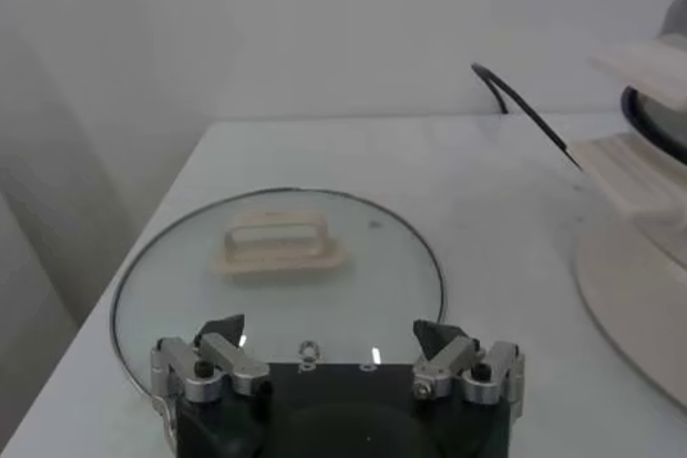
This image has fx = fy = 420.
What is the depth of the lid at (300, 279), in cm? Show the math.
Real span ~ 28.0 cm
Opposite edges: (114, 300), (438, 265)
Span in the image = sqrt((438 - 114)**2 + (300 - 265)**2) = 326 px
Depth = focal length * real span / span in the image = 420 * 28.0 / 326 = 36.1 cm
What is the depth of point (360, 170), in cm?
51.5
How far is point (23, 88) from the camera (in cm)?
62.8
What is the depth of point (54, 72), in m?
0.612
